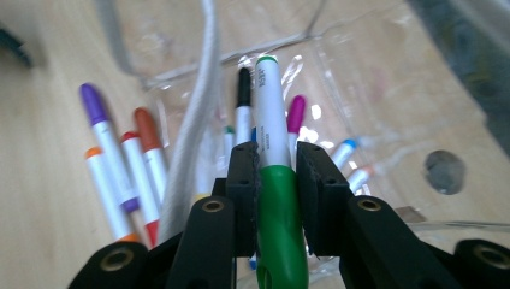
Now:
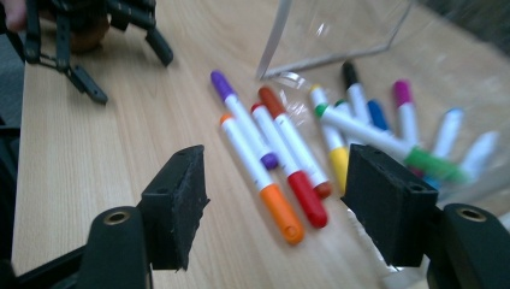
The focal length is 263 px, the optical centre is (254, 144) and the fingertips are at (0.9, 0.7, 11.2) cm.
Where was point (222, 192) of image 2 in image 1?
[85, 234]
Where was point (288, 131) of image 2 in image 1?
[153, 172]
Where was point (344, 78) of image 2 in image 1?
[237, 91]
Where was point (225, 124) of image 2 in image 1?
[89, 161]
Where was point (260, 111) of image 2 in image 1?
[129, 143]
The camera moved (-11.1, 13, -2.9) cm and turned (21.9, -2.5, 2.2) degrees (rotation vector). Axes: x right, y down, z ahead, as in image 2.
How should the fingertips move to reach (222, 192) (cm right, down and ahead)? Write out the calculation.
Match in image 1: (85, 234)
Lens distortion: small
Without the rotation = (85, 234) rotated by (-21.9, 2.5, -2.2) degrees = (68, 374)
Shift in y = 374 − 192 = 182 px
Pixels from centre = 374 − 144 = 230 px
Depth = (focal length × move down − pixels from centre × move ahead) ÷ shift = (263 × 13 − 230 × (-2.9)) ÷ 182 = (3419 − (-667)) ÷ 182 = 4086 ÷ 182 = 22.5 cm
Right of the camera = (x − centre x) × depth ÷ focal length = (222 − 254) × 22.5 ÷ 263 = -2.7 cm
Down from the camera = (y − centre y) × depth ÷ focal length = (192 − 144) × 22.5 ÷ 263 = 4.1 cm
Offset = (right, down, depth) − fingertips = (-2.7, 4.1, 22.5) − (0.9, 0.7, 11.2) = (-3.6, 3.4, 11.3) cm
Would closing now pinch that exact spot? no
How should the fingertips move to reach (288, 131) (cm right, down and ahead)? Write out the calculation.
Match in image 1: (153, 172)
Lens distortion: small
Without the rotation = (153, 172) rotated by (-21.9, 2.5, -2.2) degrees = (158, 287)
Shift in y = 287 − 131 = 156 px
Pixels from centre = 287 − 144 = 143 px
Depth = (focal length × move down − pixels from centre × move ahead) ÷ shift = (263 × 13 − 143 × (-2.9)) ÷ 156 = (3419 − (-414.7)) ÷ 156 = 3833.7 ÷ 156 = 24.6 cm
Right of the camera = (x − centre x) × depth ÷ focal length = (288 − 254) × 24.6 ÷ 263 = 3.2 cm
Down from the camera = (y − centre y) × depth ÷ focal length = (131 − 144) × 24.6 ÷ 263 = -1.2 cm
Offset = (right, down, depth) − fingertips = (3.2, -1.2, 24.6) − (0.9, 0.7, 11.2) = (2.3, -1.9, 13.4) cm
Would closing now pinch that exact spot? no
